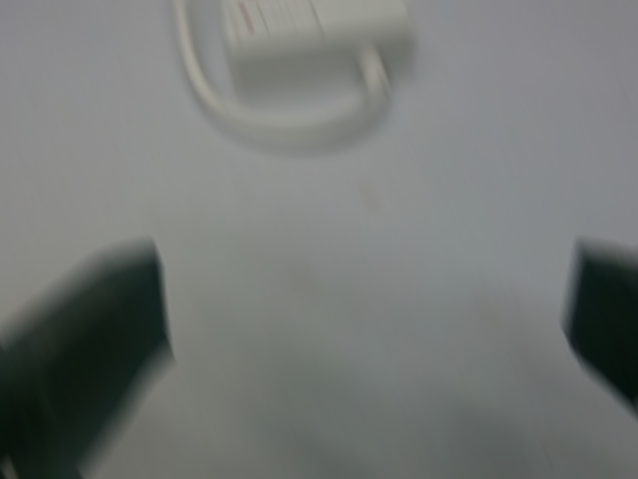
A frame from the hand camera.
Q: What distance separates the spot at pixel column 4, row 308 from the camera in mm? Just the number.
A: 141
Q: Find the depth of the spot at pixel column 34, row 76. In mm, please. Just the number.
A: 221
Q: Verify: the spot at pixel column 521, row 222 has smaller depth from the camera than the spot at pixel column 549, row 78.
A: Yes
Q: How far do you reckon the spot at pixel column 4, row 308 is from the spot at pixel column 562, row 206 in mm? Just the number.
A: 196
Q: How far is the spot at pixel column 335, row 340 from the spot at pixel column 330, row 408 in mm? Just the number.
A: 20
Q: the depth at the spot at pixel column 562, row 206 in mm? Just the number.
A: 158
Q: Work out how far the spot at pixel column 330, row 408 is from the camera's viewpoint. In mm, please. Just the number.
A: 119
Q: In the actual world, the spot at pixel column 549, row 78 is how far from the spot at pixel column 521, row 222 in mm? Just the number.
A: 96
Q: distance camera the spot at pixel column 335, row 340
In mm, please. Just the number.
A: 131
